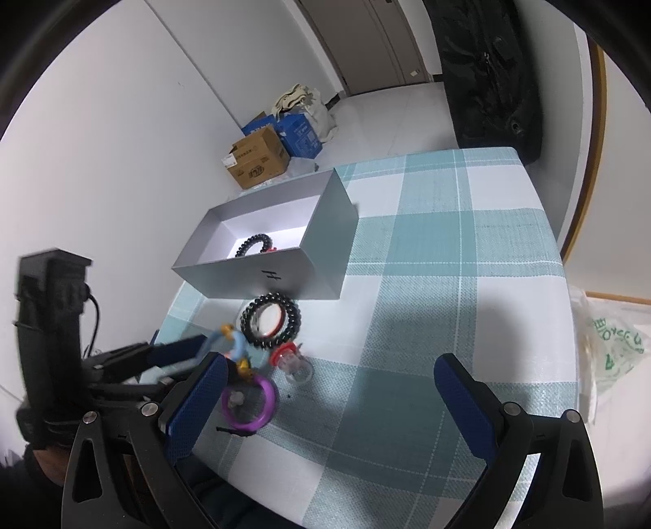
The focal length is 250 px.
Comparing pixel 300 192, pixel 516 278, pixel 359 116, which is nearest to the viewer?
pixel 516 278

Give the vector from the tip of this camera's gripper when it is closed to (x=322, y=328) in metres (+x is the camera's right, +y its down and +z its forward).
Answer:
(-0.009, -0.001, 0.062)

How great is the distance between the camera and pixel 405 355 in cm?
15.2

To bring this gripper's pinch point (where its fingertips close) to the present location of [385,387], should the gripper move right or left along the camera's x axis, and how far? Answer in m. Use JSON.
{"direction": "right", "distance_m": 0.032}

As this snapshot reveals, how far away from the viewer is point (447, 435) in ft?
0.365

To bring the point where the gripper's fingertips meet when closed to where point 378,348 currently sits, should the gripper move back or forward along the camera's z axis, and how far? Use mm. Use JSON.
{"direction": "forward", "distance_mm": 34}

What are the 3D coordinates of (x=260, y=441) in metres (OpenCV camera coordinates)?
(-0.053, 0.117, 0.153)

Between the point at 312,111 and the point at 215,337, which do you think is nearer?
the point at 215,337

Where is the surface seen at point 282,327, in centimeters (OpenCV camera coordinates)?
(-4.2, 3.8, 20.5)

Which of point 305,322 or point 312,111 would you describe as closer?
point 305,322

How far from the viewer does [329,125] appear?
56.98 inches

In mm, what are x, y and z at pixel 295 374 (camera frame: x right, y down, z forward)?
(-27, 69, 177)

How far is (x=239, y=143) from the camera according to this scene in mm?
1092

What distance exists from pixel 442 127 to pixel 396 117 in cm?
38.7

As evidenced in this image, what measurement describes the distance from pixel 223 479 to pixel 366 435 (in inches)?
4.99

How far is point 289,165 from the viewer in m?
1.147

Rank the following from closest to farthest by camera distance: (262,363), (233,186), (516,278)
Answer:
(516,278) < (262,363) < (233,186)

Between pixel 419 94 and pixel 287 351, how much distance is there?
6.963ft

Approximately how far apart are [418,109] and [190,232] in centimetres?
155.1

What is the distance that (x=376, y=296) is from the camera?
18.8 centimetres

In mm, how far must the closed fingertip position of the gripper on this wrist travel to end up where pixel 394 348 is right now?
50

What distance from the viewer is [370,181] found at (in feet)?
0.919

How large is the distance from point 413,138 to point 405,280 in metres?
1.225

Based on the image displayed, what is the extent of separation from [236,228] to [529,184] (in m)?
0.345

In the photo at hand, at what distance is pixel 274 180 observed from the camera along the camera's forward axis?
3.630 ft

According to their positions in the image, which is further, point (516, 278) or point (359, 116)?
point (359, 116)

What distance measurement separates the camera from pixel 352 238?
0.231 m
